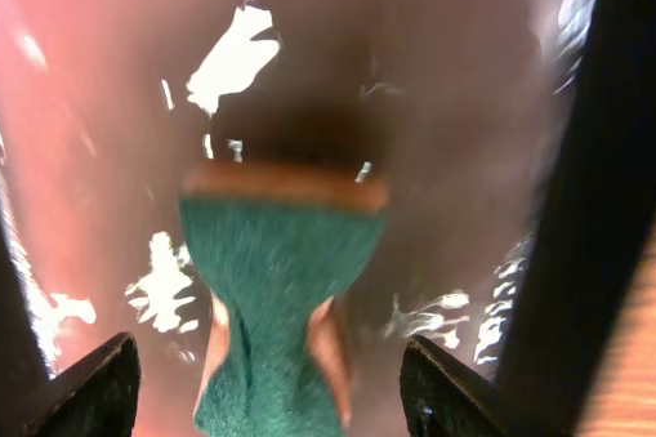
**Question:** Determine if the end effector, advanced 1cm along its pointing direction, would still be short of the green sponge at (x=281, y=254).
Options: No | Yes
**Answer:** Yes

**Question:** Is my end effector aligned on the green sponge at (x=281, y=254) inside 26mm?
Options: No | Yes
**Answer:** Yes

